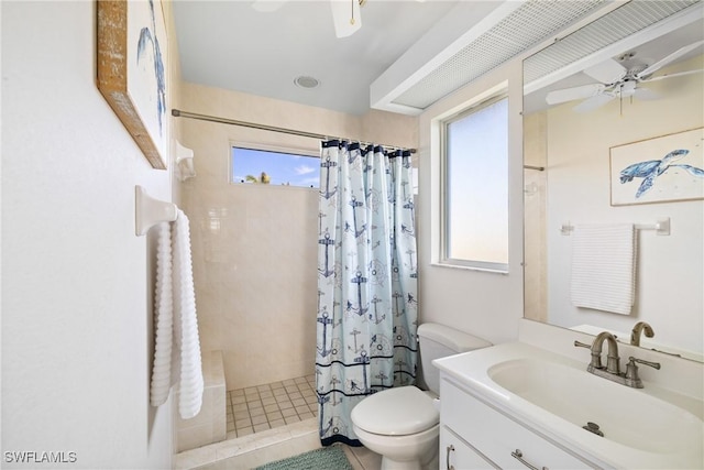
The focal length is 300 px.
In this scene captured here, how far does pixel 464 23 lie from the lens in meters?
1.37

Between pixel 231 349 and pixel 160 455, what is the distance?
1510 millimetres

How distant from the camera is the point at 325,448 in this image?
185 cm

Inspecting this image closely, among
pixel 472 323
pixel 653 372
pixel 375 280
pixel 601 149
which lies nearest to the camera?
pixel 653 372

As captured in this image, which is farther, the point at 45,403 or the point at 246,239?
the point at 246,239

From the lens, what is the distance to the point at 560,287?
4.46 feet

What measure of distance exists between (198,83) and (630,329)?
306 cm

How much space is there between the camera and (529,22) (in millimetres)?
1306

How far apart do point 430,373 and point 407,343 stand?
0.36 meters

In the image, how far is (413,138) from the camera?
2.30m

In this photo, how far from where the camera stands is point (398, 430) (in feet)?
4.63

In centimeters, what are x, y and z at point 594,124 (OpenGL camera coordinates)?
(101, 46, -125)

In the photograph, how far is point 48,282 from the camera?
31 centimetres

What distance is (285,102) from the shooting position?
273cm

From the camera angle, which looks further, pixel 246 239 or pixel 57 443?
pixel 246 239

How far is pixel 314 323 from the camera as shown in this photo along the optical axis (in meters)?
2.84

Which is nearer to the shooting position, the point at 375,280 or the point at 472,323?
the point at 472,323

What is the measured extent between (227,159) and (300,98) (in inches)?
33.2

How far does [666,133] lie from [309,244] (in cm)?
237

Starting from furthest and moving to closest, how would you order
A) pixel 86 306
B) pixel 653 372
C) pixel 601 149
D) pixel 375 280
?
pixel 375 280, pixel 601 149, pixel 653 372, pixel 86 306

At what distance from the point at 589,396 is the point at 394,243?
134 centimetres

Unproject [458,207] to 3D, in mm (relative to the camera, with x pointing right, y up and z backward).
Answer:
(722, 187, -2035)

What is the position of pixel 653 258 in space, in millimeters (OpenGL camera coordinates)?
(1079, -83, -1068)
